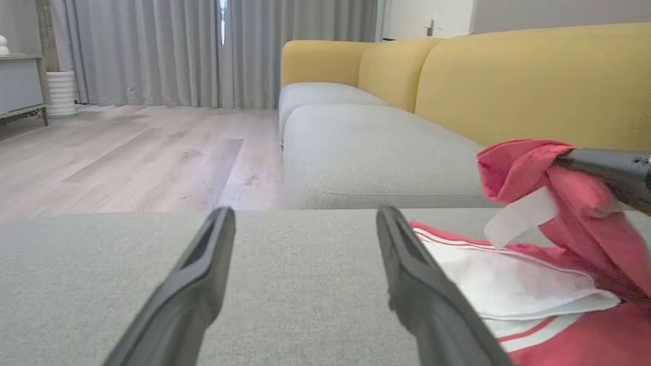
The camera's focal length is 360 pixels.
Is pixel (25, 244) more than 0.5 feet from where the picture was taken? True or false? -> True.
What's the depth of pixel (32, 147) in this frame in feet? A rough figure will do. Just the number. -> 6
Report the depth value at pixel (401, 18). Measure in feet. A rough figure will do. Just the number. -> 9
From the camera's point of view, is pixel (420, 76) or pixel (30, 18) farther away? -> pixel (30, 18)
